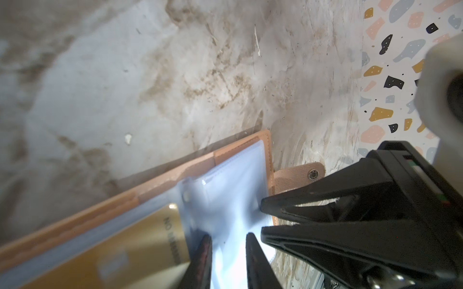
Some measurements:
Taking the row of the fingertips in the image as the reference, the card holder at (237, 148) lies above it.
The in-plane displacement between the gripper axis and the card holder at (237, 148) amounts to 0.2 inches to the right and 1.5 inches up.
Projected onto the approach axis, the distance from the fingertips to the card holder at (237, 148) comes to 1.5 inches.
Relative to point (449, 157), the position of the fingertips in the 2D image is lower.
